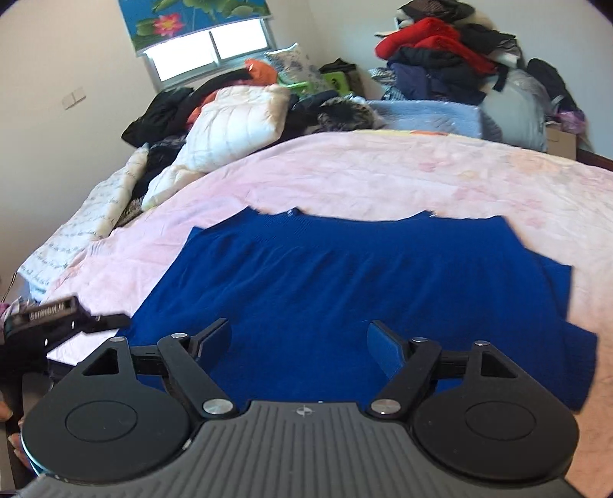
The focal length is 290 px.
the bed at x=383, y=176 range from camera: 39.5 centimeters
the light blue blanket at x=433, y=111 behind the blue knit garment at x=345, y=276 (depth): 39.1 centimeters
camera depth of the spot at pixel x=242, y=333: 23.8 centimeters
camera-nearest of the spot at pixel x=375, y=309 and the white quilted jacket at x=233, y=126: the spot at pixel x=375, y=309
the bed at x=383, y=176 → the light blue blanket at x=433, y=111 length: 44.1 centimeters
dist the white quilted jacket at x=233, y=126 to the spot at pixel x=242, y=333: 56.8 centimeters
